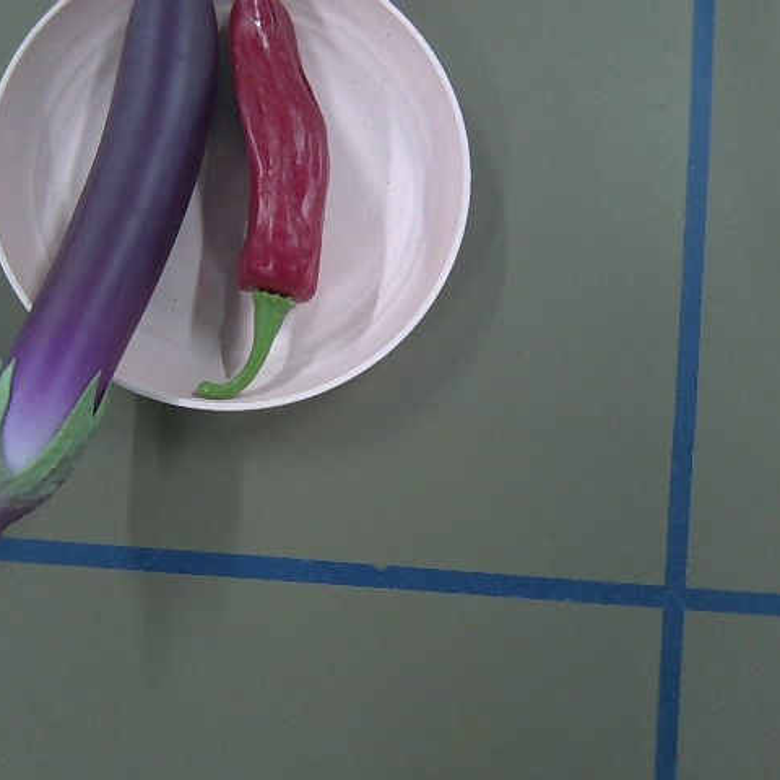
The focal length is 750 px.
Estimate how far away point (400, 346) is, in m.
0.340
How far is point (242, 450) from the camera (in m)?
0.333
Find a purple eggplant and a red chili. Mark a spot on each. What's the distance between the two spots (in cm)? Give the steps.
Purple eggplant: pixel (39, 407), depth ≈ 25.6 cm
Red chili: pixel (281, 117), depth ≈ 30.4 cm
Offset across the image ≈ 13.9 cm
Depth offset = 30.4 − 25.6 = 4.8 cm
Straight-line distance = √(offset across the image² + depth offset²) = √(13.9² + 4.8²) = 14.7 cm
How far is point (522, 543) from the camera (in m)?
0.338
